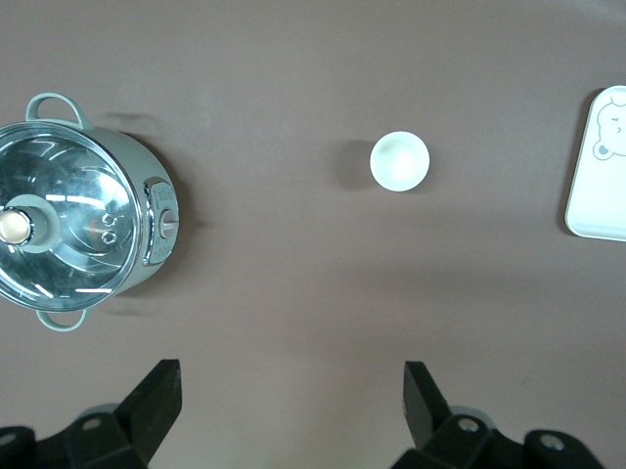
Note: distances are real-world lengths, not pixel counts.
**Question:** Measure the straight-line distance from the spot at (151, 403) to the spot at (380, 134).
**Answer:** About 51.7 centimeters, straight-line.

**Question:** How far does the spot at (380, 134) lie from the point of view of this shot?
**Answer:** 57.2 centimeters.

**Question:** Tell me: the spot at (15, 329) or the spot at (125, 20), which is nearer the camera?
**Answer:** Should be the spot at (125, 20).

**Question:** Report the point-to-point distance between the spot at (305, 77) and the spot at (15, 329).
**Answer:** Straight line: 64.6 centimeters.

